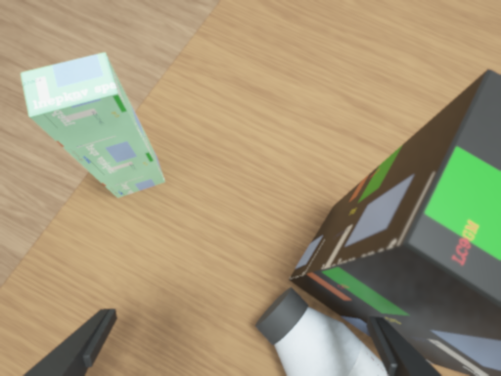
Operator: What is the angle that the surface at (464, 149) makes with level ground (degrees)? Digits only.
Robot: 0
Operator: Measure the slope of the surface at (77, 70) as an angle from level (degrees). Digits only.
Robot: 0
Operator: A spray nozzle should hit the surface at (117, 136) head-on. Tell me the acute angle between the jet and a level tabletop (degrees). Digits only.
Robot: 0
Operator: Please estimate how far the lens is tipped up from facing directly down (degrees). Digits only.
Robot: 20
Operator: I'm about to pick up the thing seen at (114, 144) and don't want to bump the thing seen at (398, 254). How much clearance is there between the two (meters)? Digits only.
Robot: 0.11
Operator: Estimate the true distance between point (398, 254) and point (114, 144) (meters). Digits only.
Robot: 0.14
